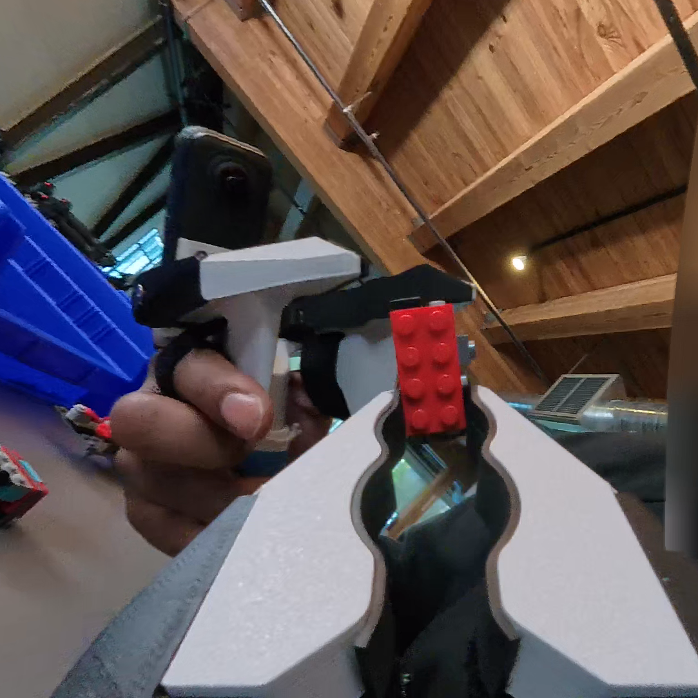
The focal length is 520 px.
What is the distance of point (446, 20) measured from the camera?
366.5cm

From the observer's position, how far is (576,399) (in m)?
3.591

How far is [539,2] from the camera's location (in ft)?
9.887

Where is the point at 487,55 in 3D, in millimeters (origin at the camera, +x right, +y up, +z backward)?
(921, 1772, -3539)

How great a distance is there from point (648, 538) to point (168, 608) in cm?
7.3

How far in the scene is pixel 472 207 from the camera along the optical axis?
4.197 m

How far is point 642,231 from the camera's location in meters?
3.293

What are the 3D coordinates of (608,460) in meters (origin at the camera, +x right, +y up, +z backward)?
(0.190, -0.082, -0.344)

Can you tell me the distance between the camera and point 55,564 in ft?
0.882

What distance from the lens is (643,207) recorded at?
3.150 metres

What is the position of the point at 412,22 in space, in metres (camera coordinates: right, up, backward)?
(0.477, 2.026, -3.761)

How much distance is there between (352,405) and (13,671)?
15.3 cm

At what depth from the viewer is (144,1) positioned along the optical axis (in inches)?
207.23

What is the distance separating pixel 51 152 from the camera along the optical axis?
5740 mm
